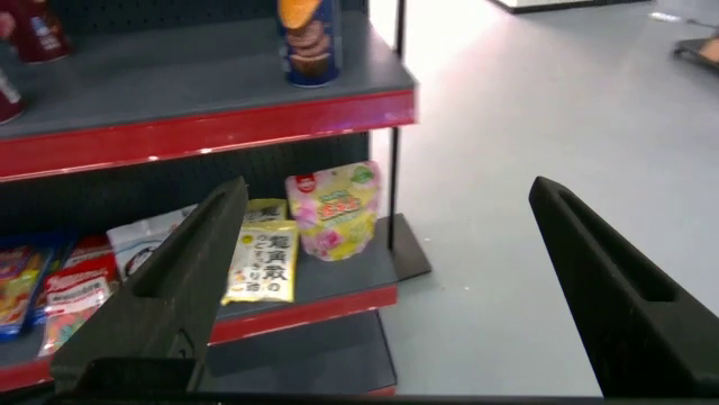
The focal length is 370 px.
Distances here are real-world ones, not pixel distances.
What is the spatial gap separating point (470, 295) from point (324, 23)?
4.026 feet

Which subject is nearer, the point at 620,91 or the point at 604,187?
the point at 604,187

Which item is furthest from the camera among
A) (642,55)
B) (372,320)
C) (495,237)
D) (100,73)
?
(642,55)

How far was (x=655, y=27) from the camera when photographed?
3229 mm

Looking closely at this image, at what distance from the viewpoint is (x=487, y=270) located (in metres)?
1.475

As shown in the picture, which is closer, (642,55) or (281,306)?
(281,306)

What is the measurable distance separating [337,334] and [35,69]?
911 millimetres

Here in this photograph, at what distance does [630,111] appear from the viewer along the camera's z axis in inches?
91.04

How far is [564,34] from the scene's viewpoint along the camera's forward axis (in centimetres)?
310.4

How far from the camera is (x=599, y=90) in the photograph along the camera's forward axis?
97.61 inches

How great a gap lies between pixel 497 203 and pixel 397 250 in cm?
60.6

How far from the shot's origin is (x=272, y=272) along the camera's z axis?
73.7 cm

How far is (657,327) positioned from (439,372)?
1.261 m

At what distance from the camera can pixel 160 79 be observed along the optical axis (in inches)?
18.00

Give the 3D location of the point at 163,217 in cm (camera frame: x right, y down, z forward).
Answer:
(-41.7, 3.2, 79.7)

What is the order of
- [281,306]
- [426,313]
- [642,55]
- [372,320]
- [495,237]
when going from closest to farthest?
[281,306], [372,320], [426,313], [495,237], [642,55]

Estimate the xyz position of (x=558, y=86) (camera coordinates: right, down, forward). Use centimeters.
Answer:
(135.8, -78.9, 250.0)

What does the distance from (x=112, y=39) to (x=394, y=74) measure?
446 mm

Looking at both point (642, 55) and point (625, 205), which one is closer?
point (625, 205)

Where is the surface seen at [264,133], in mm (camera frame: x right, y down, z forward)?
(-104, -77, 413)

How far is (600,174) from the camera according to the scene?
1914mm

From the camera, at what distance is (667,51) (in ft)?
9.548

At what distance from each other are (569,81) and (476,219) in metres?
1.553
